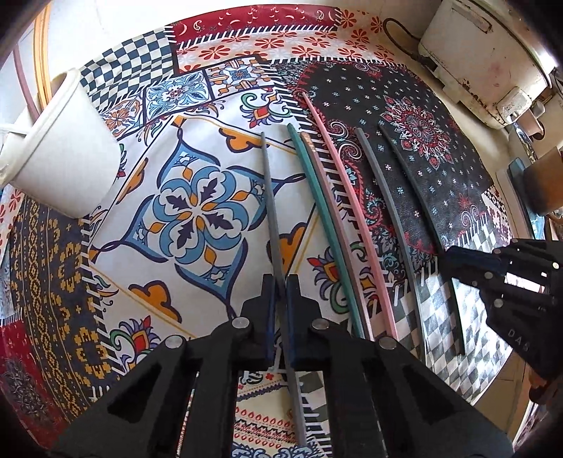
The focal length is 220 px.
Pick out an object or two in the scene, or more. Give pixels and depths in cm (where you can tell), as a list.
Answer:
- white cup (60, 152)
- grey chopstick (271, 211): 14.0 cm
- teal chopstick (325, 212): 14.3 cm
- pink chopstick (359, 218): 14.2 cm
- patterned cloth (197, 197): 13.9 cm

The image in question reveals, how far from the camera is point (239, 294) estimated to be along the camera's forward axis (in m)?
0.125

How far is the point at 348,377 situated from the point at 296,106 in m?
0.198

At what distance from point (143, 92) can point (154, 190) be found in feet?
0.443

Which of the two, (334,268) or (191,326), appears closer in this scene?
(191,326)

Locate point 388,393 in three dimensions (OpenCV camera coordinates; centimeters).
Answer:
(3.3, 5.1, 4.6)

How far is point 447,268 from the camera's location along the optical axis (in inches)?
5.39

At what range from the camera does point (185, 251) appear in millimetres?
128

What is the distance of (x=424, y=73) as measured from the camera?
25.1cm

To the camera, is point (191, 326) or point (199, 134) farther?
point (199, 134)

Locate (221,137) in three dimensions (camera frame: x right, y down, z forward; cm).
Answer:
(-4.8, -7.0, 15.5)

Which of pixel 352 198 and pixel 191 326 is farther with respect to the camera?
pixel 352 198

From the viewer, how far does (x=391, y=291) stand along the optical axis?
13.5 centimetres

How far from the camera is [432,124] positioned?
0.198 metres

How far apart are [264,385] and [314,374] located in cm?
3.3

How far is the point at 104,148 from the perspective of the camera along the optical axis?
0.115 m

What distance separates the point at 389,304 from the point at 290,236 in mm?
83

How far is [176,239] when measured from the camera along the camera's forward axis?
0.129 metres
